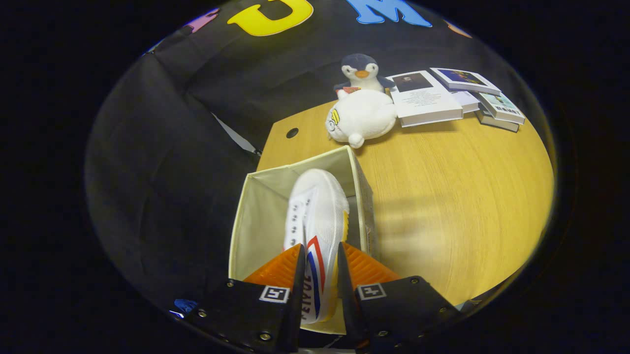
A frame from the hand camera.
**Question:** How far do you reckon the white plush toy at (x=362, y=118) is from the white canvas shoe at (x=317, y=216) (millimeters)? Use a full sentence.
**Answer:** The estimated distance from the white canvas shoe at (x=317, y=216) to the white plush toy at (x=362, y=118) is 287 millimeters.

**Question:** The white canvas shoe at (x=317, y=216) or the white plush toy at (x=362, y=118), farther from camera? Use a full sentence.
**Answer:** Looking at the white canvas shoe at (x=317, y=216) and the white plush toy at (x=362, y=118), the one further back is the white plush toy.

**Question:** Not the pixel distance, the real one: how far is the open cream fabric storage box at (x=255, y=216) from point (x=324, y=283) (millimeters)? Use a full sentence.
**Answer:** A straight line from the open cream fabric storage box at (x=255, y=216) to point (x=324, y=283) would be 200 millimeters long.

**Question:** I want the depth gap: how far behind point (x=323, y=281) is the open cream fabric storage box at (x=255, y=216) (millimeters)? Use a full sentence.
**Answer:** Along the optical axis, the open cream fabric storage box at (x=255, y=216) is offset behind point (x=323, y=281) by 157 millimeters.

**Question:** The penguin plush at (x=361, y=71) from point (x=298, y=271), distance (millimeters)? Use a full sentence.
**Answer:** In the real scene, the penguin plush at (x=361, y=71) and point (x=298, y=271) are separated by 473 millimeters, point to point.

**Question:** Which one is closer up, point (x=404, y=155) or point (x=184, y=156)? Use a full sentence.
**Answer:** In this photo, of point (x=404, y=155) and point (x=184, y=156), the one closer to the camera is point (x=404, y=155).

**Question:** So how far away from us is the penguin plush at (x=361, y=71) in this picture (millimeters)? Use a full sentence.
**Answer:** Along the camera's viewing axis, the penguin plush at (x=361, y=71) is 311 millimeters out.

